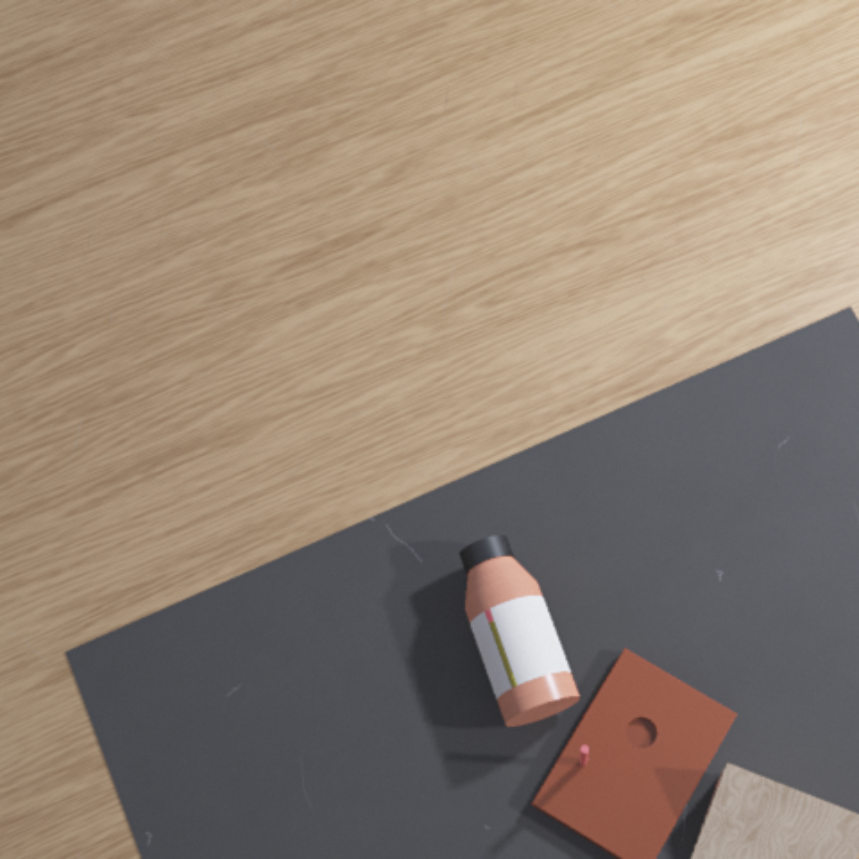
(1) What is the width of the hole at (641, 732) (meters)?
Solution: 0.018 m
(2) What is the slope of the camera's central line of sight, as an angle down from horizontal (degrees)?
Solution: 69°
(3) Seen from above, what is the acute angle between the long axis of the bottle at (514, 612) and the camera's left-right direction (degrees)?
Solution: 72°
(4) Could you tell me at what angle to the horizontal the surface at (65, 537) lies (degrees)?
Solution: 0°
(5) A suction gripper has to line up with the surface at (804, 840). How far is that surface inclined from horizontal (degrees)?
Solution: 31°
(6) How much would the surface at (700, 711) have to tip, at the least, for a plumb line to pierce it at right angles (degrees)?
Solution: 0°
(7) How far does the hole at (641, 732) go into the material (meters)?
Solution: 0.005 m
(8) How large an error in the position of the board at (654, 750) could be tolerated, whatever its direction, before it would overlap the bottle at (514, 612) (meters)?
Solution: 0.008 m
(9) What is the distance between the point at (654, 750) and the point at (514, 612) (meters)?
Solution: 0.113 m
